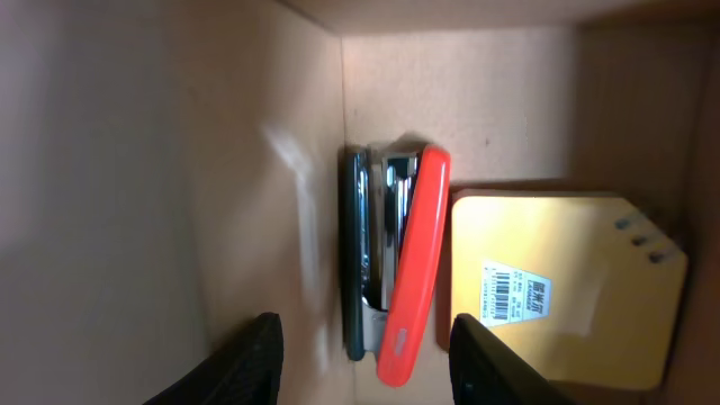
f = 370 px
Give me the depth of the spot at <408, 294>.
(A) 83 mm
(B) 147 mm

B

How far does the spot at <233, 168> lie from the point of view of this shot?
(A) 35 mm
(B) 88 mm
(C) 22 mm
(D) 56 mm

B

From where this photo was taken, how far away is the spot at <278, 244>?
(A) 222 mm
(B) 108 mm
(C) 453 mm

B

